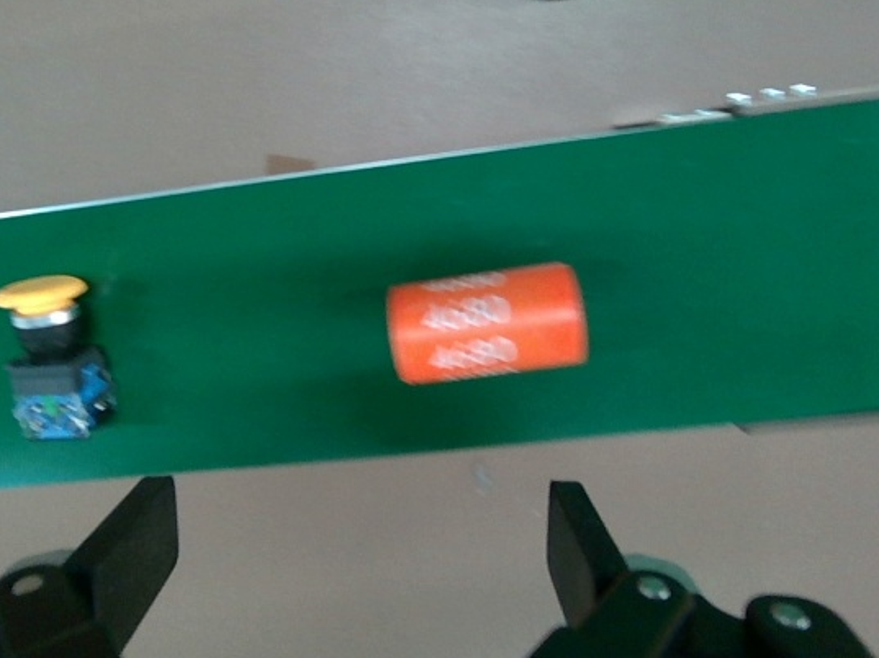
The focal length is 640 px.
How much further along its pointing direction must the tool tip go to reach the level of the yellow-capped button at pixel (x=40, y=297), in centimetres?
around 15.3 cm
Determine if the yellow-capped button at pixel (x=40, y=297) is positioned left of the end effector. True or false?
true
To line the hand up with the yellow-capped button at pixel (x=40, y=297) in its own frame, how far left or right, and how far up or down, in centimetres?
left: 17.0 cm, up: 2.8 cm
